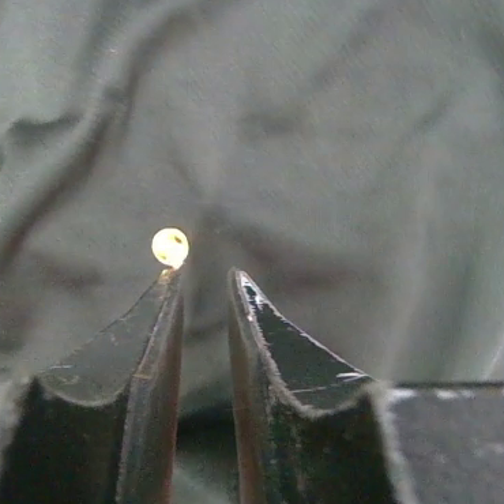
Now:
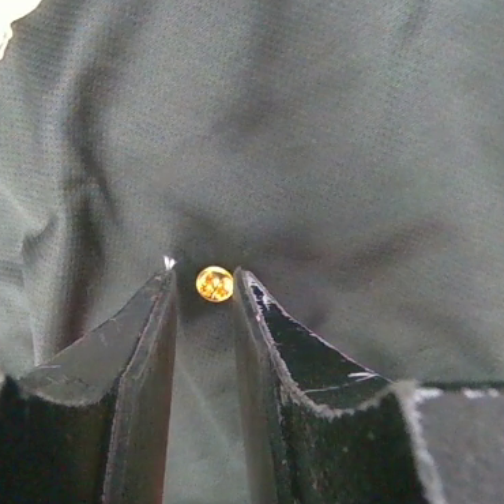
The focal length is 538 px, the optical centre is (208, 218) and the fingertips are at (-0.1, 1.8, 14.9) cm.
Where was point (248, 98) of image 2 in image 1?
[286, 109]
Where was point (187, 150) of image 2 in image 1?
[213, 122]
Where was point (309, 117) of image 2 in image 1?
[321, 148]
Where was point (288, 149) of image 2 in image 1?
[292, 163]
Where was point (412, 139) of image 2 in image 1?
[385, 202]
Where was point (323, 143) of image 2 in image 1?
[321, 173]
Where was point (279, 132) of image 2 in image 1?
[293, 148]
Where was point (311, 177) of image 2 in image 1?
[298, 194]
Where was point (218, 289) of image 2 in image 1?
[171, 252]
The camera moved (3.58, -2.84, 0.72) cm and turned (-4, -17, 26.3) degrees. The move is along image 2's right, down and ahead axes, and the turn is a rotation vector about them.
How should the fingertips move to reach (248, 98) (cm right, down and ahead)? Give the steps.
Same point in image 1: (286, 109)
Lens distortion: small
Corrected for the turn = (286, 109) rotated by (4, 17, -26.3) degrees = (385, -4)
Disparity in x = 385 - 248 = 137 px
Pixels from centre = 385 - 208 = 177 px
Depth = (focal length · move right - pixels from centre · move ahead) / disparity = (538 · 3.58 - 177 · 0.72) / 137 = (1926.04 - 127.44) / 137 = 1798.6 / 137 = 13.1 cm
Right of the camera = (x - centre x) · depth / focal length = (248 - 208) · 13.1 / 538 = 1.0 cm
Down from the camera = (y - centre y) · depth / focal length = (98 - 218) · 13.1 / 538 = -2.9 cm
From the fingertips = (right, down, depth) - fingertips = (1.0, -2.9, 13.1) - (-0.1, 1.8, 14.9) = (1.1, -4.7, -1.8) cm
Between the fingers? no
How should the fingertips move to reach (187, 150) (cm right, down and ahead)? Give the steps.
Same point in image 1: (213, 122)
Lens distortion: small
Corrected for the turn = (213, 122) rotated by (4, 17, -26.3) degrees = (318, 51)
Disparity in x = 318 - 187 = 131 px
Pixels from centre = 318 - 208 = 110 px
Depth = (focal length · move right - pixels from centre · move ahead) / disparity = (538 · 3.58 - 110 · 0.72) / 131 = (1926.04 - 79.2) / 131 = 1846.84 / 131 = 14.1 cm
Right of the camera = (x - centre x) · depth / focal length = (187 - 208) · 14.1 / 538 = -0.6 cm
Down from the camera = (y - centre y) · depth / focal length = (150 - 218) · 14.1 / 538 = -1.8 cm
From the fingertips = (right, down, depth) - fingertips = (-0.6, -1.8, 14.1) - (-0.1, 1.8, 14.9) = (-0.5, -3.6, -0.8) cm
Between the fingers? no
